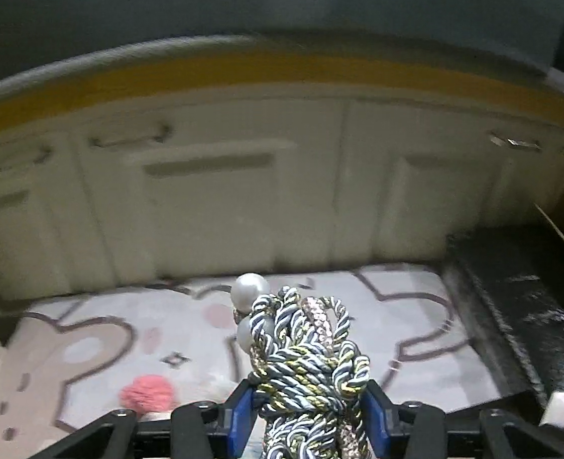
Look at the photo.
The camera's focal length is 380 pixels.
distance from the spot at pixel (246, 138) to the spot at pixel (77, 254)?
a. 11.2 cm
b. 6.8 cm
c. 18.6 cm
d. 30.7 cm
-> d. 30.7 cm
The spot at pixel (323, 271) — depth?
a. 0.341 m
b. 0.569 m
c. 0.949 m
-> b. 0.569 m
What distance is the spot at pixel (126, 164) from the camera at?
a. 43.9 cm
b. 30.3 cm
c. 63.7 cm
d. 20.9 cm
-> a. 43.9 cm
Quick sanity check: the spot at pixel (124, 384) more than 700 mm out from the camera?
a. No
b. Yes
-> a. No
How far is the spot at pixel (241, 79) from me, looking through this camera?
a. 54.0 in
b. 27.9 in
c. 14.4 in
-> c. 14.4 in
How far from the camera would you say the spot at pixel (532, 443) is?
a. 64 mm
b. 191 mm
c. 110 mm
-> a. 64 mm
